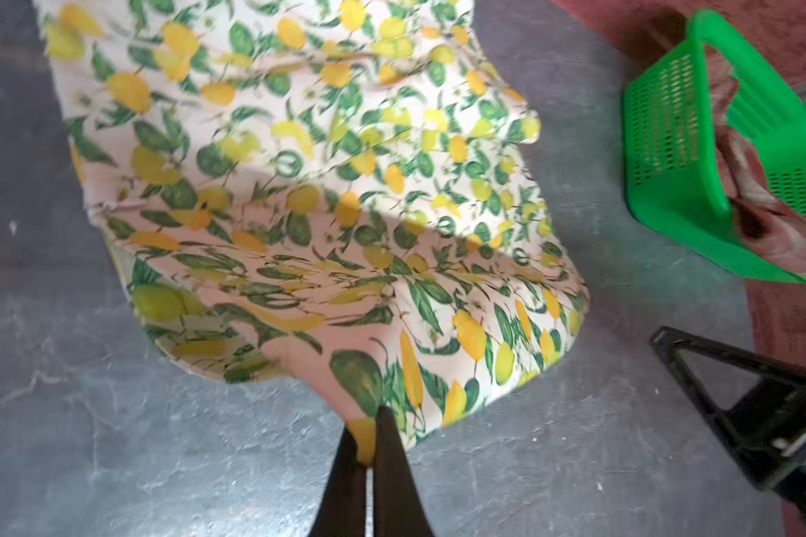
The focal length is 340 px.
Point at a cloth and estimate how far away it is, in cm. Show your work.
Position in the image: (297, 122)
Endpoints: (101, 228), (529, 107)
Apparent size = √((529 − 101)² + (228 − 107)²) = 445 px
Actual size ≈ 32.1 cm
Depth = focal length × actual size ÷ apparent size = 340 × 32.1 ÷ 445 = 24.5 cm
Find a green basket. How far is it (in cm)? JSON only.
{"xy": [679, 203], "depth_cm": 36.5}
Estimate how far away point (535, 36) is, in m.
0.41
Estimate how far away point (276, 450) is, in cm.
20.7
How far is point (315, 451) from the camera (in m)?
0.22
